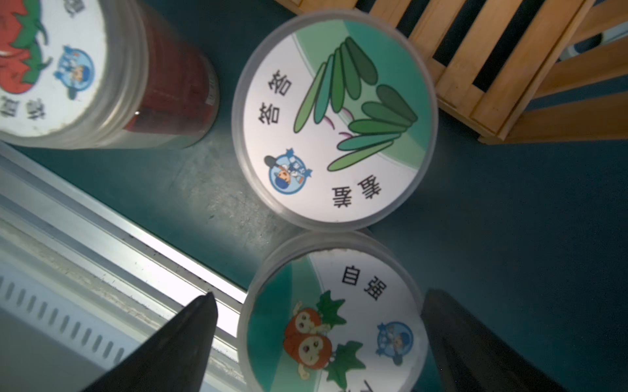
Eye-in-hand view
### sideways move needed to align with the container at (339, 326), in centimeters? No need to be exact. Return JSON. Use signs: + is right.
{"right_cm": 1}

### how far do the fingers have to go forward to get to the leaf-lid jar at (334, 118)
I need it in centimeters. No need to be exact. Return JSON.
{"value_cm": 3}

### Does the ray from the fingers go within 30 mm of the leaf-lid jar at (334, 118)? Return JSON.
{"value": false}

